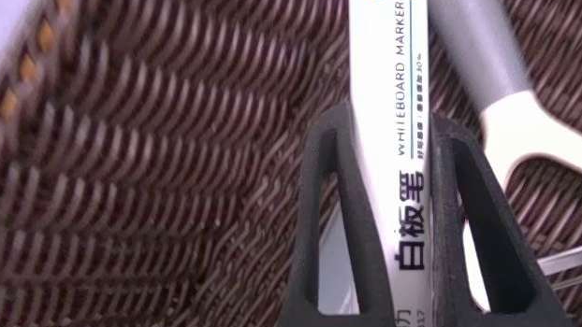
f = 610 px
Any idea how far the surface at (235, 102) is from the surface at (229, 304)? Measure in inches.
About 3.3 inches.
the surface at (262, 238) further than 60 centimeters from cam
No.
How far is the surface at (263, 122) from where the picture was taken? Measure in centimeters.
About 22.8 centimeters.
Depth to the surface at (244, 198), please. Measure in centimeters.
About 24.3 centimeters.
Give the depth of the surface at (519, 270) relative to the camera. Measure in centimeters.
About 12.3 centimeters.
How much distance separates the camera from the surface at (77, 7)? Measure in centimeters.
About 15.4 centimeters.
